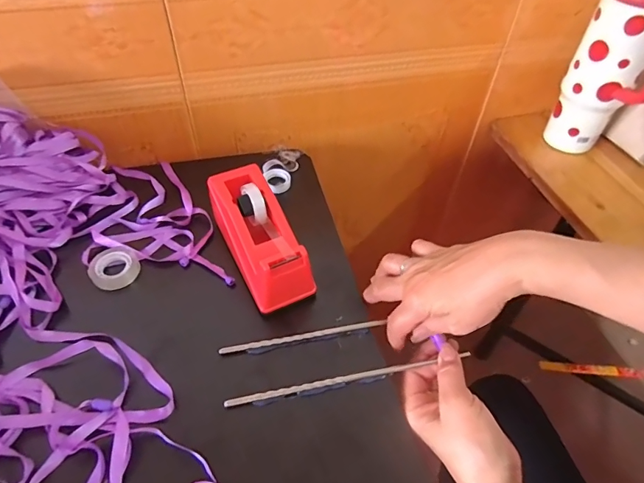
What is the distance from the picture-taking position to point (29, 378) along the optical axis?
36.1 centimetres

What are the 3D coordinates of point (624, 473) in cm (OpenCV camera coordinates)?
(91.8, 70.5, 130.1)

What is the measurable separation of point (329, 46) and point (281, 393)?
434 mm

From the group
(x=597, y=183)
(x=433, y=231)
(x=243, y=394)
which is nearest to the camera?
(x=243, y=394)

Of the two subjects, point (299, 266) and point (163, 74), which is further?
point (163, 74)

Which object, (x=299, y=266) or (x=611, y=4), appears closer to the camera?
(x=299, y=266)

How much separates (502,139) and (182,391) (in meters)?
0.598

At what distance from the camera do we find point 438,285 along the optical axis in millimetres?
343

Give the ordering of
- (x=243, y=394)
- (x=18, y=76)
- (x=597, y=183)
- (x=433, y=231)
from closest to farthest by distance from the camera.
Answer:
(x=243, y=394)
(x=18, y=76)
(x=597, y=183)
(x=433, y=231)

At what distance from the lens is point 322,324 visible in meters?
0.412

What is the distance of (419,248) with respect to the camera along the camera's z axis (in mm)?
413

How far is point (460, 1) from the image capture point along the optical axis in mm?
526

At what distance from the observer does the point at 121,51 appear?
48.3cm

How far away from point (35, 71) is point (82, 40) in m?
0.066

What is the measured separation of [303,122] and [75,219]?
33.2 centimetres

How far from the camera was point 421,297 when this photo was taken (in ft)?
1.154

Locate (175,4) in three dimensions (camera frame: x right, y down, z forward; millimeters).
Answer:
(-163, -262, 463)

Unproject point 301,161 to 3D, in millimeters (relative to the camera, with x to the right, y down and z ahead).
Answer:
(-28, -108, 571)

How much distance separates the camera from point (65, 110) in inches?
20.16

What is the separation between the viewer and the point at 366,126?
25.76 inches

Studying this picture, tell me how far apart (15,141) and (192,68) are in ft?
0.734

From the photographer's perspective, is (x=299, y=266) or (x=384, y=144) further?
(x=384, y=144)

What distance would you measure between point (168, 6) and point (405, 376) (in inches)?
18.16
